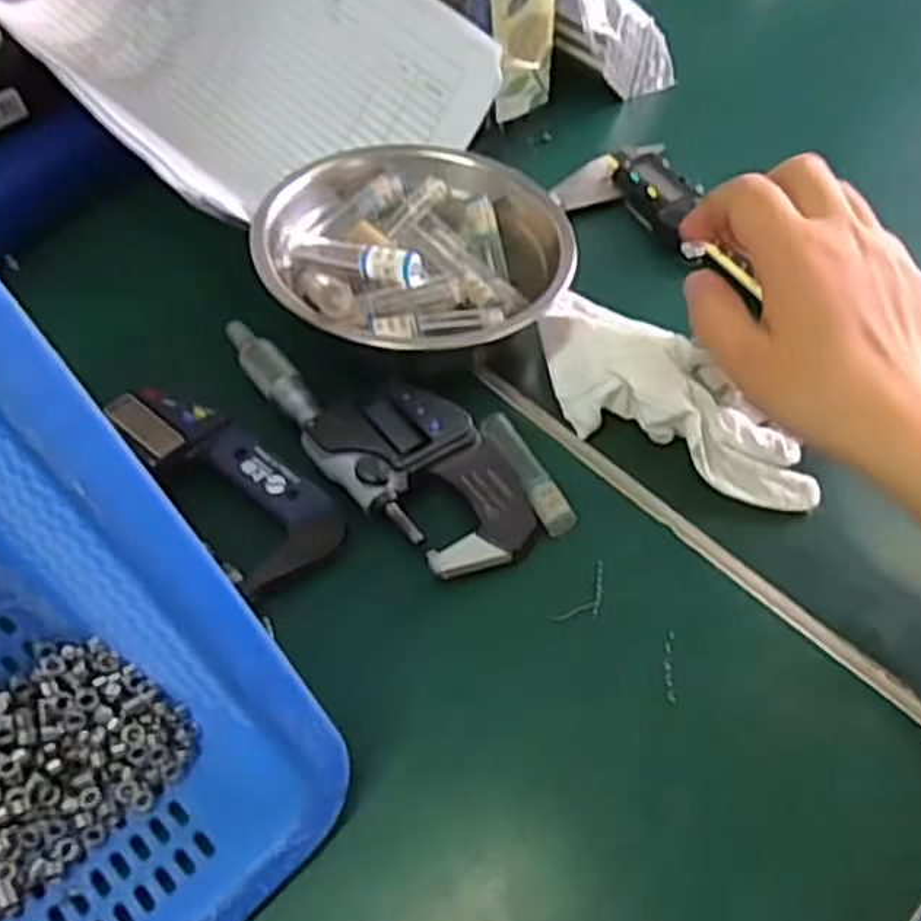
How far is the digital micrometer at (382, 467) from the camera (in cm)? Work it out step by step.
Opposite edges: (236, 321), (502, 567)
True size ≈ 14.7 cm
Size in pixels = √((502 - 236)² + (567 - 321)²) = 362 px
Focal length ≈ 880 px
Depth = focal length · true size / size in pixels = 880 · 14.7 / 362 = 35.7 cm
